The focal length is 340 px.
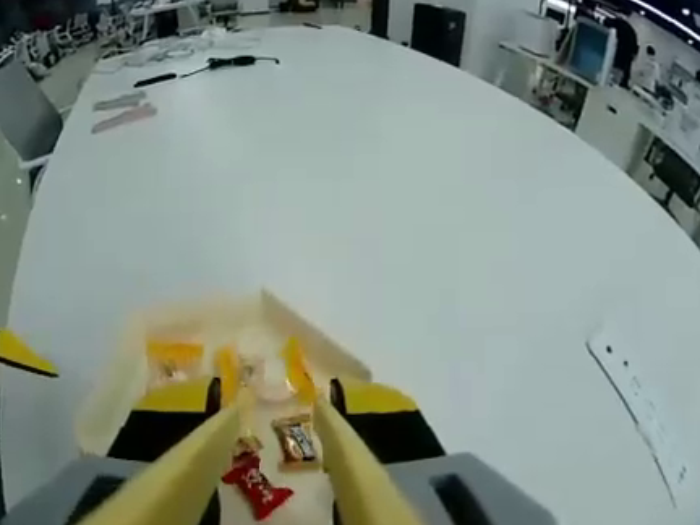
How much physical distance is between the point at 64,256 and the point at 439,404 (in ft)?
1.417

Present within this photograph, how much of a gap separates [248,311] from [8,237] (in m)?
2.245

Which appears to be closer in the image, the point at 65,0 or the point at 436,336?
the point at 436,336

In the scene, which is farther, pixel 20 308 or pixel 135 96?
pixel 135 96

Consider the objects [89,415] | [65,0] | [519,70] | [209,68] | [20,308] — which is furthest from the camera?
[65,0]

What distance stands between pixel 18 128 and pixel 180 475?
137.1cm

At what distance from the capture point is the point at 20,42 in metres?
2.681

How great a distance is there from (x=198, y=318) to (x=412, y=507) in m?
0.248

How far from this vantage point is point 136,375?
0.224 m

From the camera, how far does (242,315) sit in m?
0.275

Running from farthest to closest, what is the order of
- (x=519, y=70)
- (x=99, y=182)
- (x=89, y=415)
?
(x=519, y=70)
(x=99, y=182)
(x=89, y=415)

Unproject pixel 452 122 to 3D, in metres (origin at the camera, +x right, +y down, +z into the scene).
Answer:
(0.224, -0.279, 0.644)

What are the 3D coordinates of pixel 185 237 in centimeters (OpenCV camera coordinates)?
(-18.3, -2.7, 35.1)

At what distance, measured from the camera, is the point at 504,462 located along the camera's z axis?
229mm

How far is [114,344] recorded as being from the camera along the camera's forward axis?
0.250m

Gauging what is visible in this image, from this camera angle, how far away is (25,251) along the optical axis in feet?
0.955

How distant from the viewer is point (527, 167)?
555mm

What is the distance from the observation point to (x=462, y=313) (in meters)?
0.329

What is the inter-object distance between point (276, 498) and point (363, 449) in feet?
0.557

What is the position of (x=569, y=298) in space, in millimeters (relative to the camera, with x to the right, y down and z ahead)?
(272, 50, 355)

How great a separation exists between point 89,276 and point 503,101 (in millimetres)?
1000

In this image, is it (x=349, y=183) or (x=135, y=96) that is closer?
(x=349, y=183)

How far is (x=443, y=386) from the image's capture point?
274 millimetres
